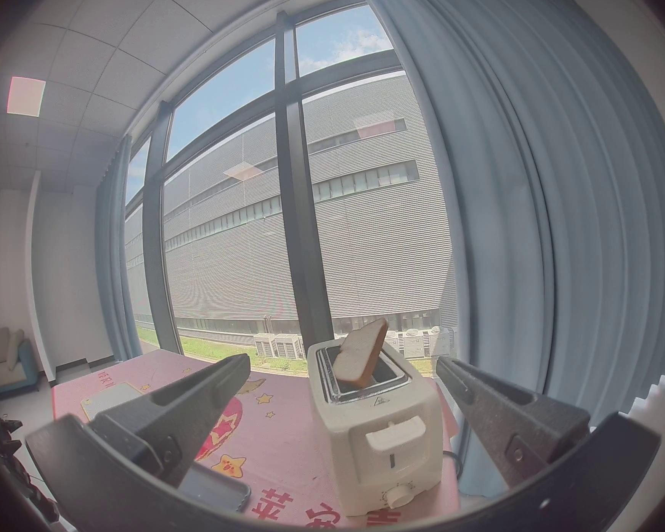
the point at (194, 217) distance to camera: 121 cm
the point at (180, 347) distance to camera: 141 cm
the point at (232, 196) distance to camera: 105 cm
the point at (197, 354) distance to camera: 133 cm
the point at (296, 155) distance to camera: 82 cm
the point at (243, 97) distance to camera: 101 cm
